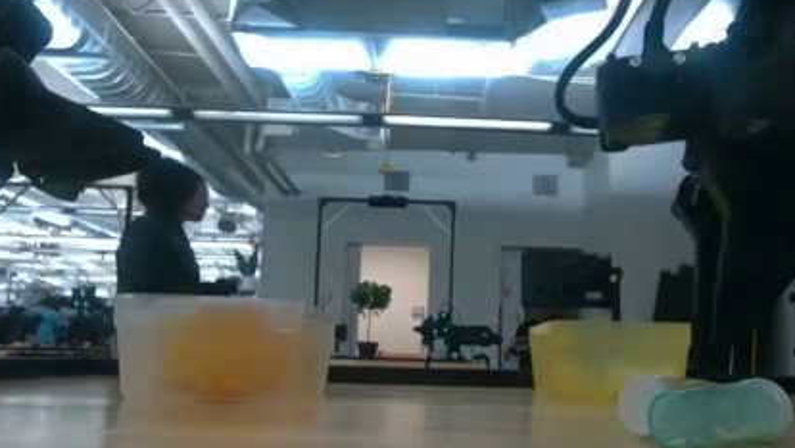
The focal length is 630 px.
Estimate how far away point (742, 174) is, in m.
0.25
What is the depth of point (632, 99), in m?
0.29
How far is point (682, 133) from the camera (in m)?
0.32
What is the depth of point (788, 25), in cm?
27.4
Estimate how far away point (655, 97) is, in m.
0.29
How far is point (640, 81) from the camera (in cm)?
27.0
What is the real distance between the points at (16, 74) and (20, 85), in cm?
0.6
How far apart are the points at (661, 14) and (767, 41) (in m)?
0.05
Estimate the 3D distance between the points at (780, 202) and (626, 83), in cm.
8.3
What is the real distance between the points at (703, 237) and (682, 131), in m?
0.06
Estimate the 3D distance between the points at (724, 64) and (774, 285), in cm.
10.0
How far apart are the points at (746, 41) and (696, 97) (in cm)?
3.2
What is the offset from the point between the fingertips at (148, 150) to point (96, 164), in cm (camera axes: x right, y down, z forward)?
-4.0, 0.6, 1.3
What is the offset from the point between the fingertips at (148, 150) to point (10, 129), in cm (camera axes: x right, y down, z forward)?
-5.8, -0.3, -4.2
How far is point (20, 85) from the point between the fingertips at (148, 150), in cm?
7.3
